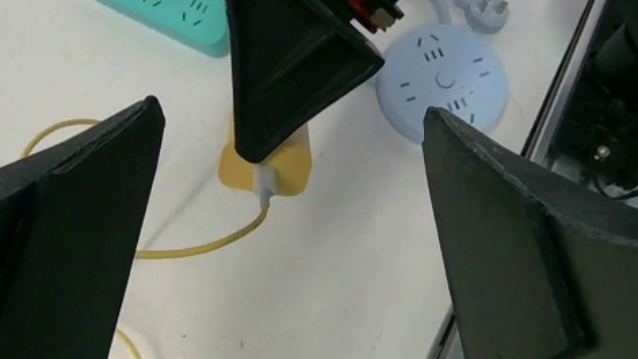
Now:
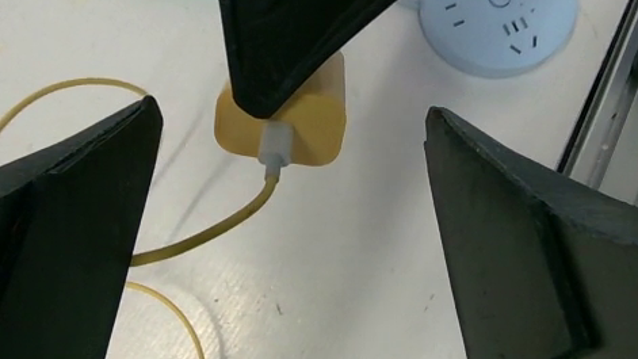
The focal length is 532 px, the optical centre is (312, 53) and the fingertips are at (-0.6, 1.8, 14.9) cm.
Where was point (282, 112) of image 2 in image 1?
[268, 159]
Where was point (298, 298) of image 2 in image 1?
[261, 335]
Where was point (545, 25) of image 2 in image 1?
[481, 105]
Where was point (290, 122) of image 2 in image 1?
[273, 166]
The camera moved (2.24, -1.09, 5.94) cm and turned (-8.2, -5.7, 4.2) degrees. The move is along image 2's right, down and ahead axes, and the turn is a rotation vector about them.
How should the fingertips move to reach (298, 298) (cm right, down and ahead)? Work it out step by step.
In image 1: (261, 335)
Lens distortion: small
Corrected for the turn = (261, 335) rotated by (8.2, 5.7, -4.2) degrees = (332, 244)
Disparity in y = 244 − 298 = -54 px
Pixels from centre = 244 − 53 = 191 px
Depth = (focal length × move down − pixels from centre × move ahead) / disparity = (532 × (-1.09) − 191 × 5.94) / (-54) = (-579.88 − 1134.54) / (-54) = -1714.42 / (-54) = 31.7 cm
Right of the camera = (x − centre x) × depth / focal length = (298 − 312) × 31.7 / 532 = -0.8 cm
Down from the camera = (y − centre y) × depth / focal length = (298 − 53) × 31.7 / 532 = 14.6 cm
Offset = (right, down, depth) − fingertips = (-0.8, 14.6, 31.7) − (-0.6, 1.8, 14.9) = (-0.2, 12.8, 16.8) cm
If I closed now, would that point be between the fingertips? no
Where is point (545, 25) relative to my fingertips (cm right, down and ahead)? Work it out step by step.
In image 1: (481, 105)
Lens distortion: small, but the parallax is too slight for a reliable depth
Depth ≈ 34.8 cm
Right of the camera = (x − centre x) × depth / focal length = (545 − 312) × 34.8 / 532 = 15.2 cm
Down from the camera = (y − centre y) × depth / focal length = (25 − 53) × 34.8 / 532 = -1.8 cm
Offset = (right, down, depth) − fingertips = (15.2, -1.8, 34.8) − (-0.6, 1.8, 14.9) = (15.8, -3.6, 19.9) cm
If I closed now, would that point be between the fingertips? no
